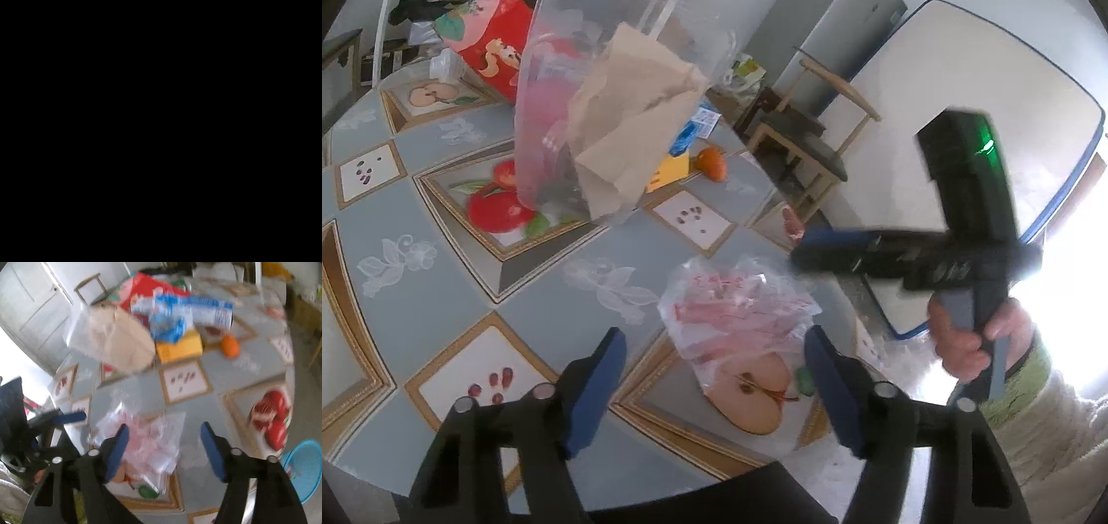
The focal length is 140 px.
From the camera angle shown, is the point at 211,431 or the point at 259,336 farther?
the point at 259,336

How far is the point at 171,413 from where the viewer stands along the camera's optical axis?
0.18 meters

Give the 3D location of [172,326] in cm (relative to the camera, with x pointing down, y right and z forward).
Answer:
(-9.3, 1.6, 17.5)

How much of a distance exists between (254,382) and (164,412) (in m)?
0.14

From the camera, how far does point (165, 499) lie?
4.84 inches

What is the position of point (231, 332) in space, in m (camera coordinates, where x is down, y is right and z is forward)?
(-0.116, 0.135, 0.217)

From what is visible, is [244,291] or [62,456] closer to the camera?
[62,456]

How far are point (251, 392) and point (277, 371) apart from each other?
0.07 m

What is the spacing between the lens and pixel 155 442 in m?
0.17

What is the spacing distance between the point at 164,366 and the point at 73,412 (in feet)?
0.54

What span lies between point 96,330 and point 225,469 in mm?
178

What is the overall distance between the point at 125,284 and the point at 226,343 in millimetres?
337

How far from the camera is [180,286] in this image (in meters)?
0.28

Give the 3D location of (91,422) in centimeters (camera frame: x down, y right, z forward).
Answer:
(5.2, -12.4, 21.4)

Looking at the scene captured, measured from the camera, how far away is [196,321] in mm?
213

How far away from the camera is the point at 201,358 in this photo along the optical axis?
0.21 m

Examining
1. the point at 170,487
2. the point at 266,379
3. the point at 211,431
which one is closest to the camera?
the point at 211,431

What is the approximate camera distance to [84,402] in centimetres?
24.4

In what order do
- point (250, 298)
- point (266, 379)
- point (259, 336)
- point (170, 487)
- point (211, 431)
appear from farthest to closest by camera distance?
point (250, 298), point (259, 336), point (266, 379), point (170, 487), point (211, 431)

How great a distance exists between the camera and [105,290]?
4.043 ft

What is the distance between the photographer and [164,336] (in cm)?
18.2

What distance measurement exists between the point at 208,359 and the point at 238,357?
0.05m

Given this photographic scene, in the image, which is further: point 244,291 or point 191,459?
point 244,291
